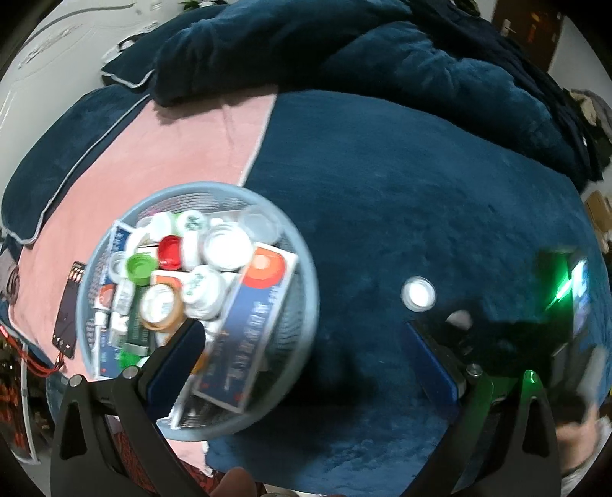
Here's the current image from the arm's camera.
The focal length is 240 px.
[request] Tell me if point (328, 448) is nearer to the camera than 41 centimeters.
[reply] yes
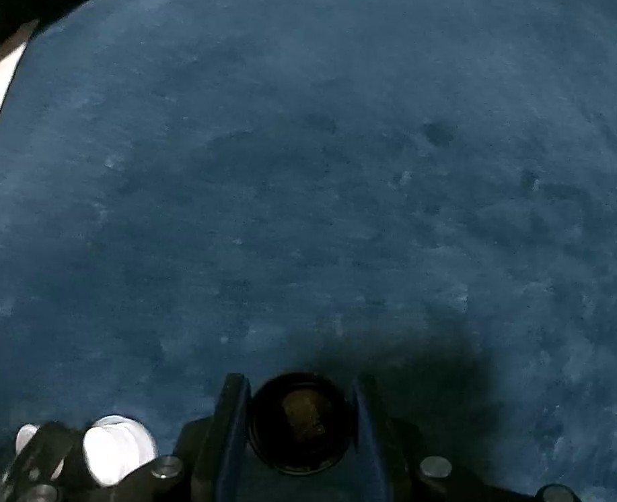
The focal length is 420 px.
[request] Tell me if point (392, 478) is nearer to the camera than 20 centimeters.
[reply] yes
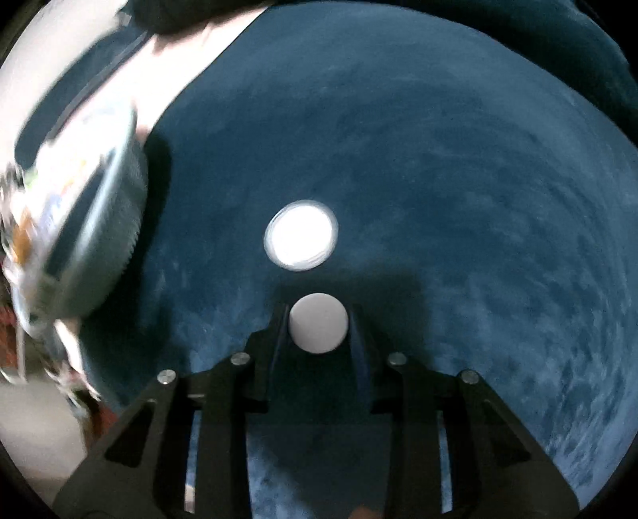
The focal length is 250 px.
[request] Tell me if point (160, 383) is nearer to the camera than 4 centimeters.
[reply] no
